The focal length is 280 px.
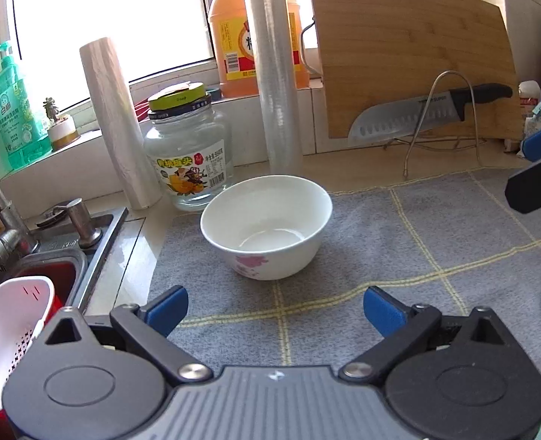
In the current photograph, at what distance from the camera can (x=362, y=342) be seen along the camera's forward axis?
176 millimetres

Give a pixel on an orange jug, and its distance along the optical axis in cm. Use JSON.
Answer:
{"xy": [237, 40], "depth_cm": 33.9}

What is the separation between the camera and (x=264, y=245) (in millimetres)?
269

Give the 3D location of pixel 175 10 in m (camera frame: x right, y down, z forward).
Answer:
(-0.186, -0.401, 0.404)

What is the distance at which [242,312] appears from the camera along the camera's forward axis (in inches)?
8.45

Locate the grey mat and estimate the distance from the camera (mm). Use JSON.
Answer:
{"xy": [411, 232], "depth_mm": 259}

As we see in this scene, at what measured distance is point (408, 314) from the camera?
0.095 metres

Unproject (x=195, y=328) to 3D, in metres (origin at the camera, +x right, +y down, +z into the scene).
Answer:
(-0.060, 0.087, 0.208)

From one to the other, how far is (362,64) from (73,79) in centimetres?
57.2

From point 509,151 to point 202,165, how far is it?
554 millimetres

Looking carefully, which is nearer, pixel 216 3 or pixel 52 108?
pixel 216 3

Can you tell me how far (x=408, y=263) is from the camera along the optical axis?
0.749 feet

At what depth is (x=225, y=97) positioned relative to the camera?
397 millimetres

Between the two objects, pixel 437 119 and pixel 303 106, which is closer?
pixel 437 119

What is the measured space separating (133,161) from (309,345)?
0.312 metres

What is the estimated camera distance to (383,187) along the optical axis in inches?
13.02

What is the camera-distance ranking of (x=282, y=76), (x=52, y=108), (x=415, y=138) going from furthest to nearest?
(x=52, y=108) → (x=415, y=138) → (x=282, y=76)

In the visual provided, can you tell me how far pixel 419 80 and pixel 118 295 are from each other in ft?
1.483

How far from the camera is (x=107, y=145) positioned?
320 mm
